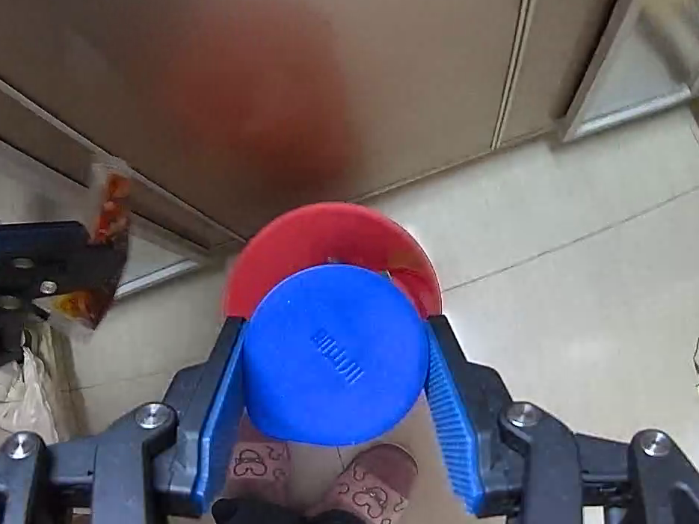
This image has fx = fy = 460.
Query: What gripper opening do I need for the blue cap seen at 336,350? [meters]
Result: 0.040 m
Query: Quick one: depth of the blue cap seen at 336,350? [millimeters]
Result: 95 mm
